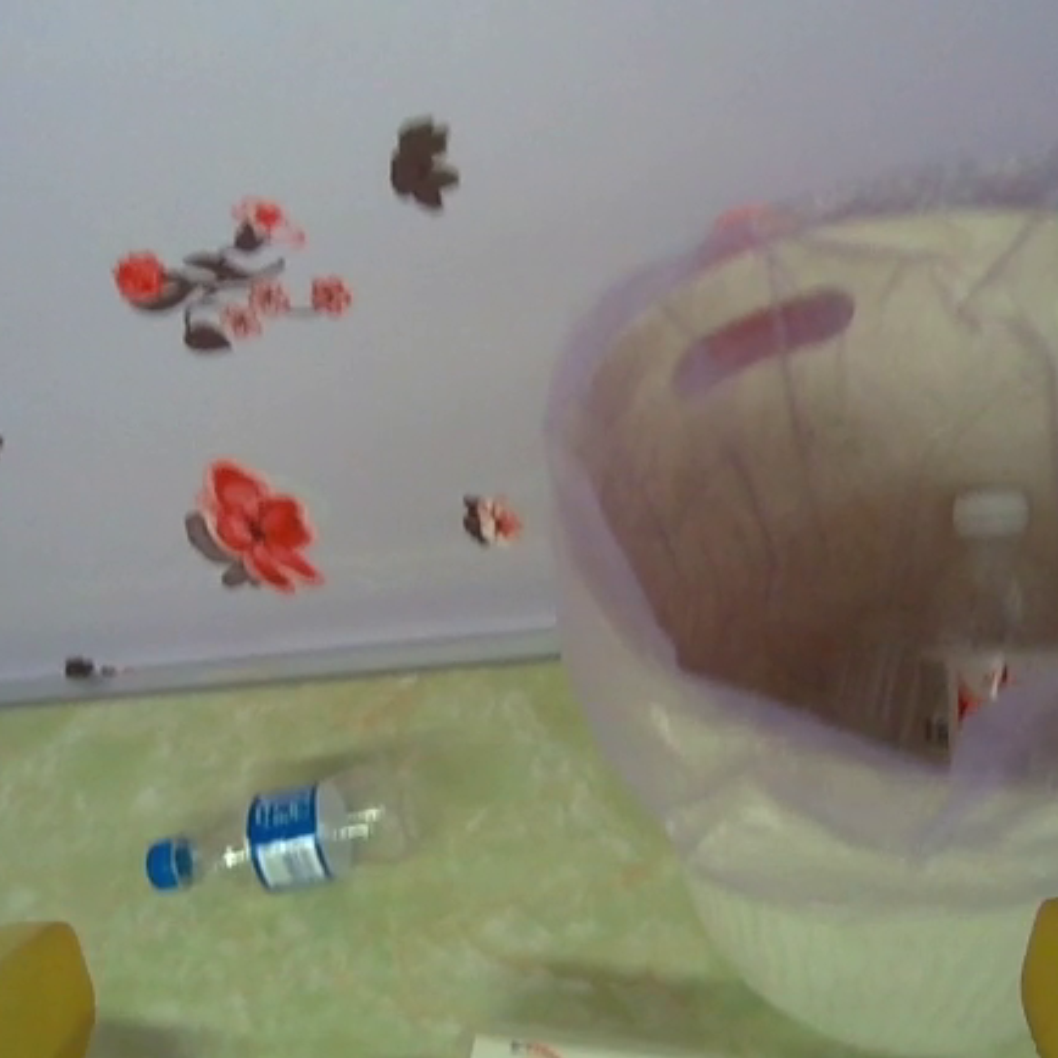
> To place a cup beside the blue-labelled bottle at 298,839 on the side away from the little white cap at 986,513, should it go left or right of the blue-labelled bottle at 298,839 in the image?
Left.
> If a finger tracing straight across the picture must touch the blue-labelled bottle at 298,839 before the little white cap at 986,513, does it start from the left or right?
Left.
